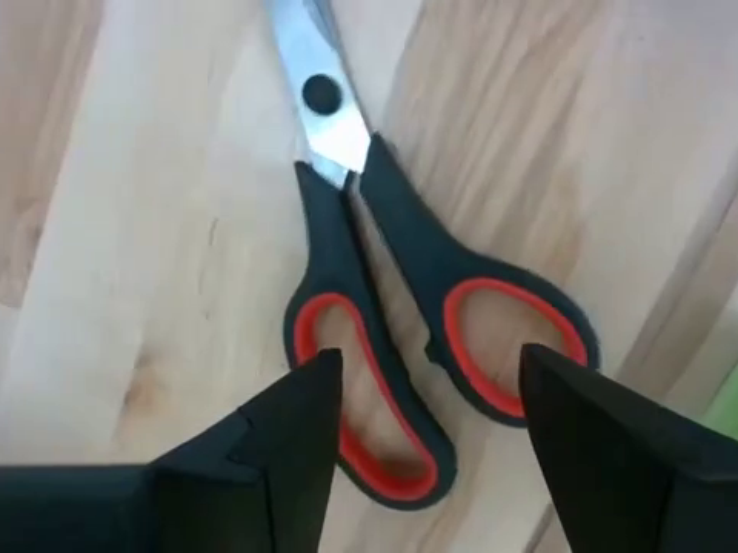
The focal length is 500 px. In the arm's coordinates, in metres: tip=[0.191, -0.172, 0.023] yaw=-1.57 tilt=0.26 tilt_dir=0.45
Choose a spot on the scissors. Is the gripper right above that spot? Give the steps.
Scissors: pixel (446, 271)
Spot straight below the gripper: (434, 336)
Offset right in the image ≈ 0.003 m
Offset up in the image ≈ 0.019 m
Image right, in the arm's axes = (cos(yaw), sin(yaw)) = (cos(-1.57), sin(-1.57)) = (0.001, -1.000)
Image up, in the arm's axes = (-sin(yaw), cos(yaw)) = (1.000, 0.001)
Move = offset right · image right + offset up · image up = 0.003 · (0.001, -1.000) + 0.019 · (1.000, 0.001) = (0.019, -0.003) m
New position = tip + move = (0.191, -0.172) + (0.019, -0.003) = (0.210, -0.175) m
Distance to move = √(0.019² + (-0.003)²) = 0.019 m
Lined up (within 0.02 m)? 0.019 < 0.02, so yes
